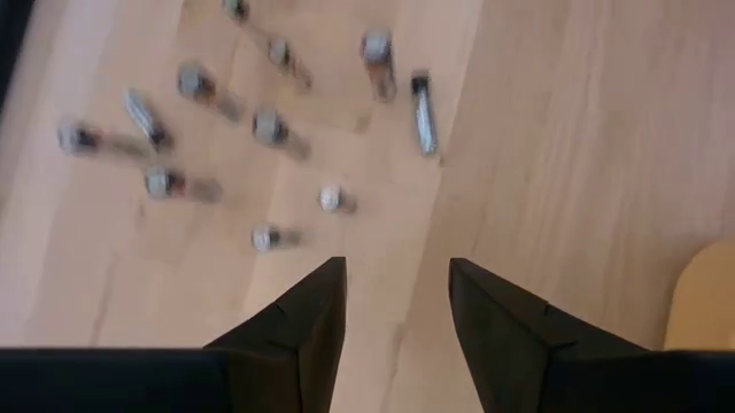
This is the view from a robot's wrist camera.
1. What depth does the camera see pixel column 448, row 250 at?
20.1 cm, roughly.
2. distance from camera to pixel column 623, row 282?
Pixel column 623, row 282 sits about 18.7 cm away.
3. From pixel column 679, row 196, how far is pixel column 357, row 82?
It's about 18.1 cm.
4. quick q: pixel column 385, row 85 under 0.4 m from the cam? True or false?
True.
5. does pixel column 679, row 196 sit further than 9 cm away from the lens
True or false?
True.
